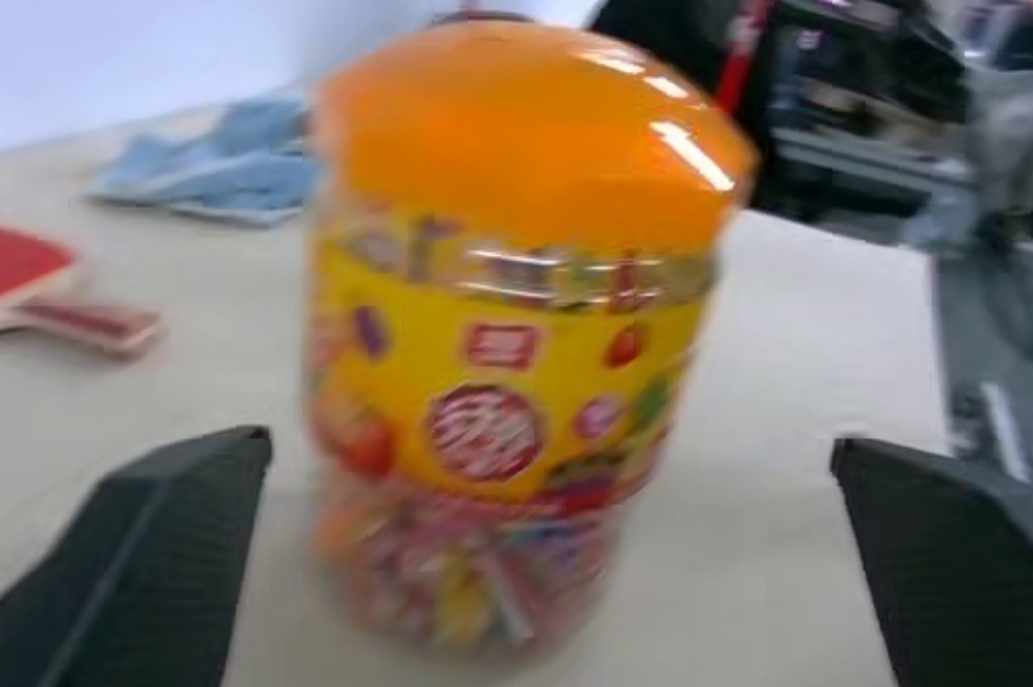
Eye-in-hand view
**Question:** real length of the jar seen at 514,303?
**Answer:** 20.3 cm

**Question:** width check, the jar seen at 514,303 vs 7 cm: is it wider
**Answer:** yes

